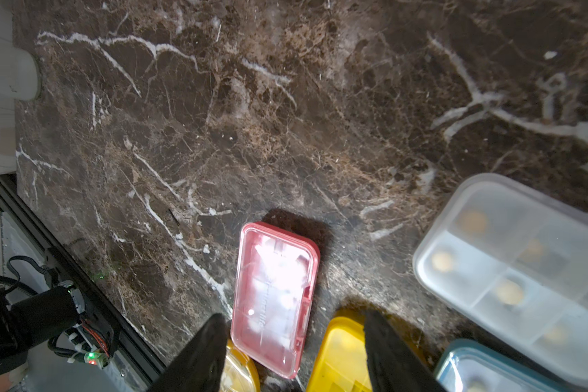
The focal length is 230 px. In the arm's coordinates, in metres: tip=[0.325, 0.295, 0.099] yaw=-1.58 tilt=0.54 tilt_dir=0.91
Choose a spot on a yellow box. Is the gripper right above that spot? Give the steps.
Yellow box: at (341, 359)
Going straight down, the gripper lands at: (346, 249)
Offset right in the image: about 0.004 m
Offset up in the image: about -0.070 m
Image right, in the arm's axes = (cos(yaw), sin(yaw)) = (cos(-1.58), sin(-1.58)) = (-0.009, -1.000)
Image up, in the arm's axes = (-sin(yaw), cos(yaw)) = (1.000, -0.009)
Move = offset right * image right + offset up * image up = 0.004 * (-0.009, -1.000) + (-0.070) * (1.000, -0.009) = (-0.070, -0.003) m
Goal = tip + move = (0.325, 0.295) + (-0.070, -0.003) = (0.255, 0.292) m
Distance to move = sqrt((-0.070)^2 + (-0.003)^2) = 0.070 m
Lined up (within 0.02 m)? 0.070 >= 0.02, so no
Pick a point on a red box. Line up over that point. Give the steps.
Red box: at (275, 298)
Going straight down, the gripper lands at: (346, 249)
Offset right in the image: about -0.049 m
Offset up in the image: about -0.038 m
Image right, in the arm's axes = (cos(yaw), sin(yaw)) = (cos(-1.58), sin(-1.58)) = (-0.009, -1.000)
Image up, in the arm's axes = (-sin(yaw), cos(yaw)) = (1.000, -0.009)
Move = offset right * image right + offset up * image up = -0.049 * (-0.009, -1.000) + (-0.038) * (1.000, -0.009) = (-0.038, 0.049) m
Goal = tip + move = (0.325, 0.295) + (-0.038, 0.049) = (0.287, 0.344) m
Distance to move = sqrt((-0.038)^2 + 0.049^2) = 0.062 m
Lined up already (within 0.02 m)? 0.062 >= 0.02, so no
